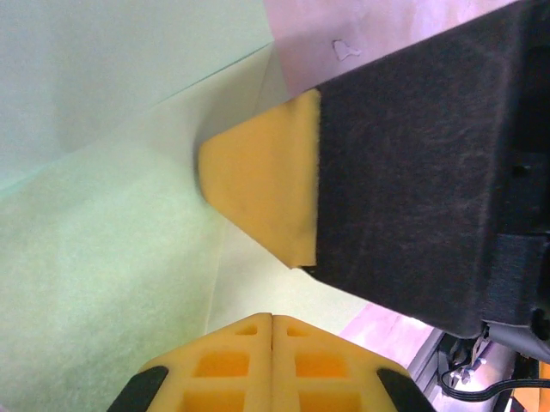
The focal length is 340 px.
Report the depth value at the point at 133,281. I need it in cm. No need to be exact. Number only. 8
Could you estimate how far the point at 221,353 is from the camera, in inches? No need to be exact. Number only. 3
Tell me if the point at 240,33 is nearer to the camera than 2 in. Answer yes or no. No.
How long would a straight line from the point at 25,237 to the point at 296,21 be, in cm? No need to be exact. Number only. 9
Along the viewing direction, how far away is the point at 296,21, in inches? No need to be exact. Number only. 4
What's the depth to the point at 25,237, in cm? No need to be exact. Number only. 7
